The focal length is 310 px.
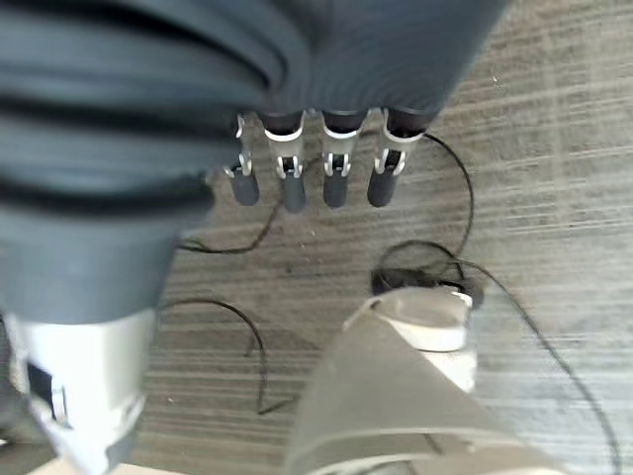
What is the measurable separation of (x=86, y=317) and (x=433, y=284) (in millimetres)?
506

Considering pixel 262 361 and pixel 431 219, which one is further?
pixel 262 361

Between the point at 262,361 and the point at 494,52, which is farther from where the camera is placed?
the point at 262,361

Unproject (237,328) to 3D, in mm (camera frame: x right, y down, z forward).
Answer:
(-120, 142, 588)

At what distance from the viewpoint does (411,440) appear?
121 mm

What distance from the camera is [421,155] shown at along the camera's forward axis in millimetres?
489

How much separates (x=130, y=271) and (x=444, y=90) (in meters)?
0.083

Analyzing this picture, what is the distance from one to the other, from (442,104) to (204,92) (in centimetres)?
6.1

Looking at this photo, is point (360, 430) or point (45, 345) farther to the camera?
point (360, 430)

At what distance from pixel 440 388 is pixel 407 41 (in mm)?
149

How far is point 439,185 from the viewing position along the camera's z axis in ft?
1.592

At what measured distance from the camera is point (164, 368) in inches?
25.13

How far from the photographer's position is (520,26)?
0.438 metres

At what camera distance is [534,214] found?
45.5cm

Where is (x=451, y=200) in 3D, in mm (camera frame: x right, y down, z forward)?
(231, -81, 482)

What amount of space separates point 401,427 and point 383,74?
0.127 meters

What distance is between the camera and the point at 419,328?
0.939 ft

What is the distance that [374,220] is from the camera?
1.693ft

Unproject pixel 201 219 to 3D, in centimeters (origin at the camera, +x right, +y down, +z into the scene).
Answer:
(-2.1, -0.7, 6.5)

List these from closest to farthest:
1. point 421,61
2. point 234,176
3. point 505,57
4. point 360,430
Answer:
point 421,61
point 360,430
point 234,176
point 505,57

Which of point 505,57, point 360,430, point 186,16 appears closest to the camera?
point 186,16

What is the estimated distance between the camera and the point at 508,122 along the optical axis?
45.3 centimetres

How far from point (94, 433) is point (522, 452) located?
0.469 ft
